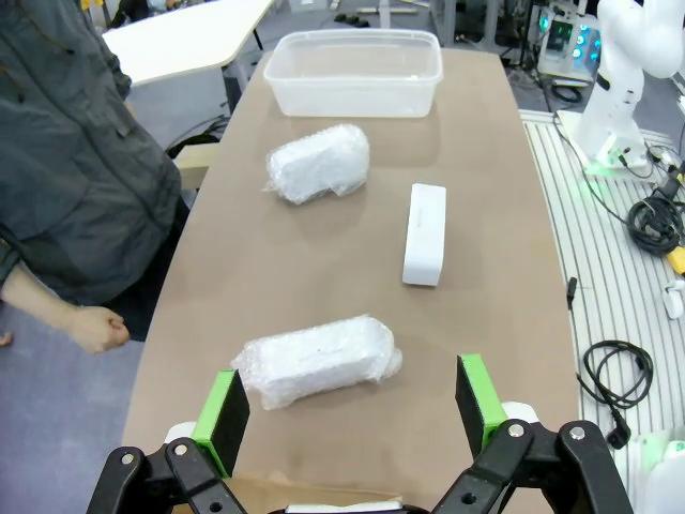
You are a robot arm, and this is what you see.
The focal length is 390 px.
Prompt: what is distance of point <75, 374> to the camera
Give it in cm.
Response: About 144.5 centimetres.

Prompt: What's the camera's distance to point <431, 159> in cm?
Response: About 64.9 centimetres.

Prompt: Camera distance of point <109, 271> in cm?
Response: About 60.3 centimetres.

Prompt: Work out which of point <676, 260> and point <456, 270> is closer to the camera.
Response: Point <456, 270>.

Prompt: Which is at less depth: point <254, 458> or point <591, 382>?
Response: Point <254, 458>.

Prompt: Roughly how far is the bare clock located at <425, 231> from point <109, 271> in the actual scene in cm?
Response: About 53.5 centimetres.

Prompt: From the camera, how far is the bare clock located at <425, 231> in cm?
Response: About 48.3 centimetres.

Prompt: Could you tell me how far apart point <591, 382> and point <676, 260> really are in cm?
Response: About 37.1 centimetres.

